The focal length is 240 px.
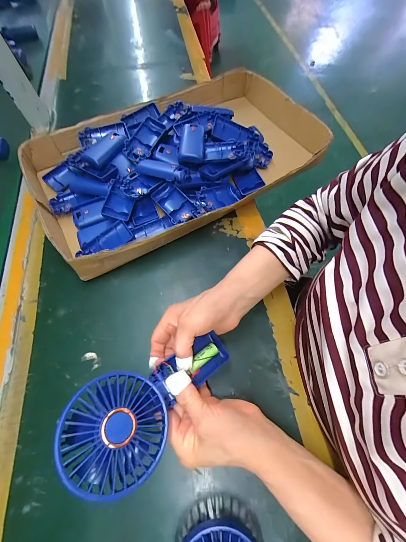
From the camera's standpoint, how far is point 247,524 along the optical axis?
249 millimetres

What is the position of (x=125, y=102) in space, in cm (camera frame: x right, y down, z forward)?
(-28.6, -62.5, 87.6)

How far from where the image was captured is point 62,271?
37.5cm

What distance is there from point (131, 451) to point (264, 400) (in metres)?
0.171

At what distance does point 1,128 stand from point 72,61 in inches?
16.24

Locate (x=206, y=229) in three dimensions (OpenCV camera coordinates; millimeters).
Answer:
(6, -73, 414)

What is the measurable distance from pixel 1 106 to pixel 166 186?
2.648ft

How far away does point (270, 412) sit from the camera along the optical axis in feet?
0.971

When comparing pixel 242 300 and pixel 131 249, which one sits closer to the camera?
pixel 242 300

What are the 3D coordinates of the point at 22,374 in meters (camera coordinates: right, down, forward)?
(-0.238, 0.136, 0.312)

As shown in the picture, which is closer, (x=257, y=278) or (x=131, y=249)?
(x=257, y=278)

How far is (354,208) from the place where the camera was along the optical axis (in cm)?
27.5

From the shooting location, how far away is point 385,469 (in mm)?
168

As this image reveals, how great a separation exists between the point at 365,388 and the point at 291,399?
4.92 inches

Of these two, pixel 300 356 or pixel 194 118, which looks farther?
pixel 194 118

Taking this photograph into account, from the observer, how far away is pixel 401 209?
0.196 metres

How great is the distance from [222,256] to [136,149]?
0.274 meters

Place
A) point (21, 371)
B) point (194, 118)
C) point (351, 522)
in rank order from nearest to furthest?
point (351, 522) → point (21, 371) → point (194, 118)

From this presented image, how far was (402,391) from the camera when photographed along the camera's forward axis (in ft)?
0.555

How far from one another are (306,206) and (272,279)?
115 millimetres

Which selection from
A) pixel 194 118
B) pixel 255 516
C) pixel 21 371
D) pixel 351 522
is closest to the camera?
pixel 351 522

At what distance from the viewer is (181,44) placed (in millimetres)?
750

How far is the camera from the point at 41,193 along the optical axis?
0.410m
